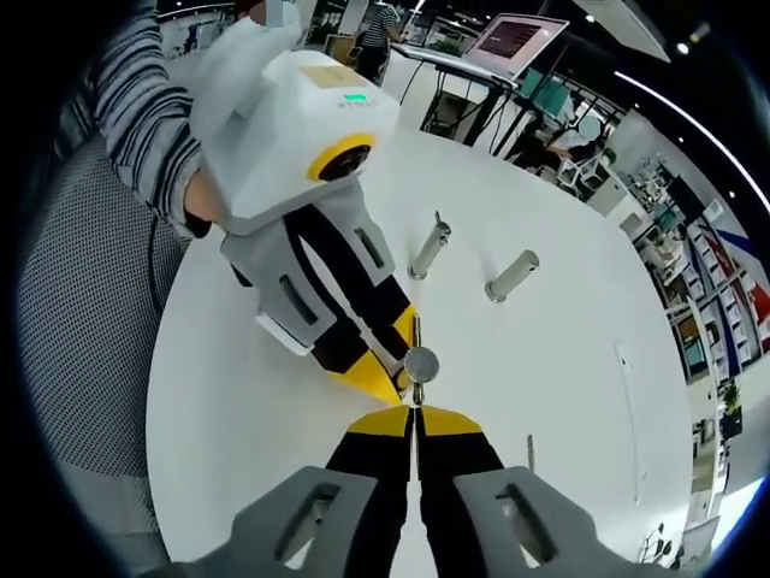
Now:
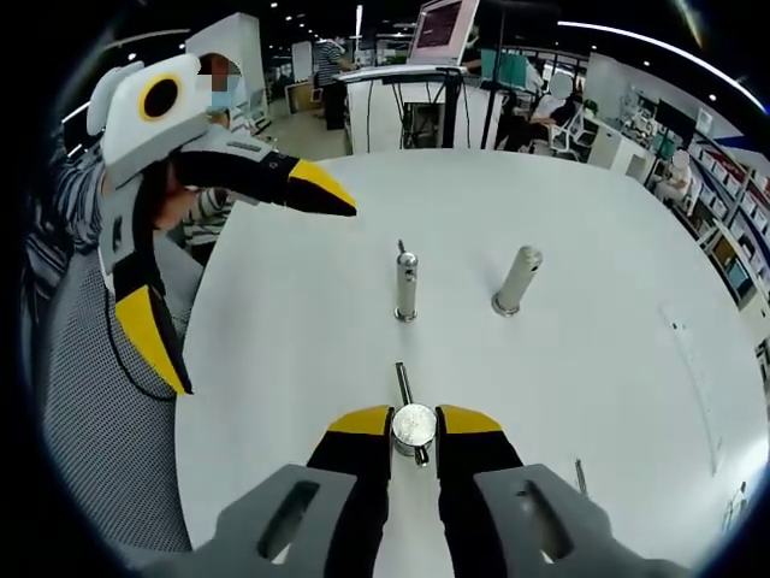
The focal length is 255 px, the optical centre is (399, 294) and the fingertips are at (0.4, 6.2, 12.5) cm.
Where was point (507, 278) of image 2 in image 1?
[505, 271]
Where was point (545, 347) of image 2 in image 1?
[519, 337]
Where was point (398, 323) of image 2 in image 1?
[409, 278]
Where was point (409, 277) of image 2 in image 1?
[442, 242]
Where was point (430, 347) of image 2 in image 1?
[432, 305]
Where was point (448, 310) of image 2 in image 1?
[451, 281]
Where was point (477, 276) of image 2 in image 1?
[478, 261]
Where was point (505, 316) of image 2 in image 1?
[494, 301]
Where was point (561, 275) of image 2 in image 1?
[546, 286]
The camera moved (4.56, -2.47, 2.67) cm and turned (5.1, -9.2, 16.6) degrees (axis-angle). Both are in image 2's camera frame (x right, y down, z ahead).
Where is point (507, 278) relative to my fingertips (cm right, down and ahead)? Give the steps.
Same point in image 1: (505, 271)
Lens distortion: small
Corrected for the turn = (505, 271) rotated by (-5.1, 9.2, -16.6) degrees = (546, 255)
Shift in x = 546 - 507 = 39 px
Pixels from centre = 546 - 399 = 147 px
Depth = (focal length × move right - pixels from centre × move ahead) / shift = (255 × 4.56 - 147 × 2.67) / 39 = (1162.8 - 392.49) / 39 = 770.31 / 39 = 19.8 cm
Right of the camera ≈ 8.9 cm
Down from the camera ≈ -1.3 cm
From the fingertips = (right, down, depth) - fingertips = (8.9, -1.3, 19.8) - (0.4, 6.2, 12.5) = (8.5, -7.5, 7.3) cm
Between the fingers? no
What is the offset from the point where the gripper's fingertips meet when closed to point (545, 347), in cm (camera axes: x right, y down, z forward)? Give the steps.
Same point in image 1: (519, 337)
Lens distortion: too large to triangulate
Estimated depth ≈ 19.0 cm
Right of the camera ≈ 12.5 cm
Down from the camera ≈ 4.5 cm
From the fingertips = (right, down, depth) - fingertips = (12.5, 4.5, 19.0) - (0.4, 6.2, 12.5) = (12.1, -1.7, 6.5) cm
Between the fingers? no
